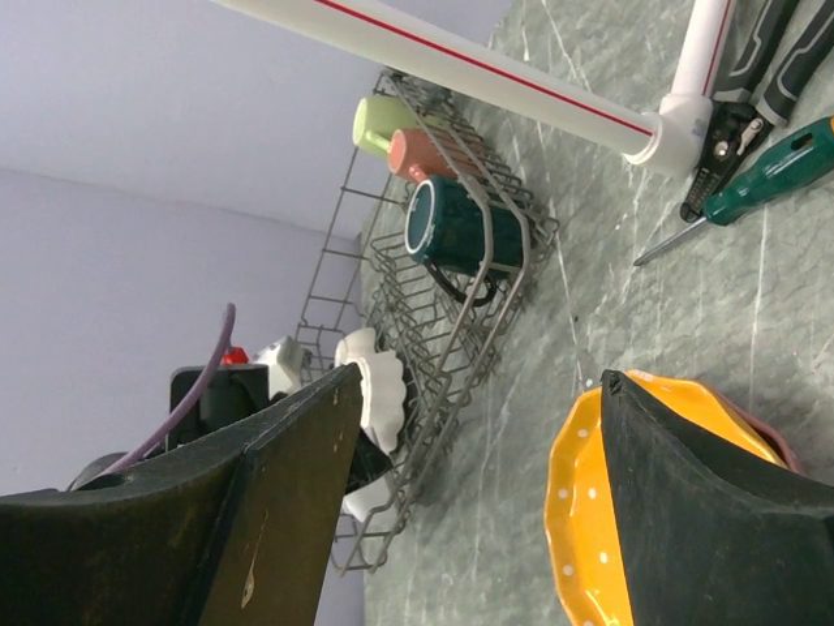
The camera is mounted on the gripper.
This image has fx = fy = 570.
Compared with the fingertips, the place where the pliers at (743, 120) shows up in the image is higher.
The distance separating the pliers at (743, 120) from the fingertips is 282 mm.
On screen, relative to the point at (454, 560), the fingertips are higher.
